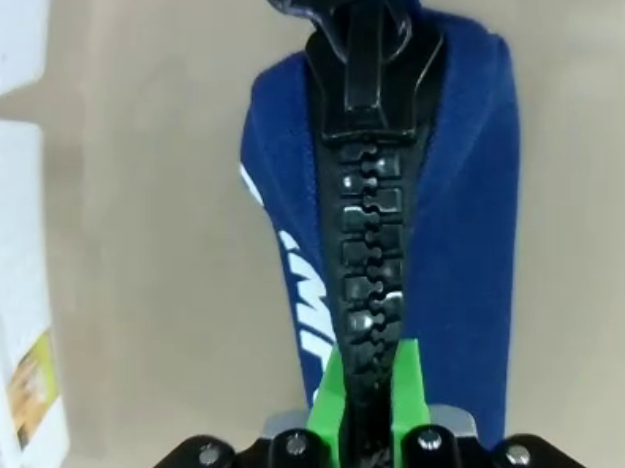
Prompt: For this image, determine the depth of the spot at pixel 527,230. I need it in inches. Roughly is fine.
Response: Somewhere near 9 inches.

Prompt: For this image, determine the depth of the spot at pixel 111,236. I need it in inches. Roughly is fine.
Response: Somewhere near 10 inches.

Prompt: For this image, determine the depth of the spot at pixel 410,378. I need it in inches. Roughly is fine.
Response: Somewhere near 5 inches.

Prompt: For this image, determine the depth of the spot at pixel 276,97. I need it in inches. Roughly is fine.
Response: Somewhere near 5 inches.

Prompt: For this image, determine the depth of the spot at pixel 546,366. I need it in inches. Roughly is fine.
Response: Somewhere near 10 inches.

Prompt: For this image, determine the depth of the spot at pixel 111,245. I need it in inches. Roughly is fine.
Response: Somewhere near 10 inches.

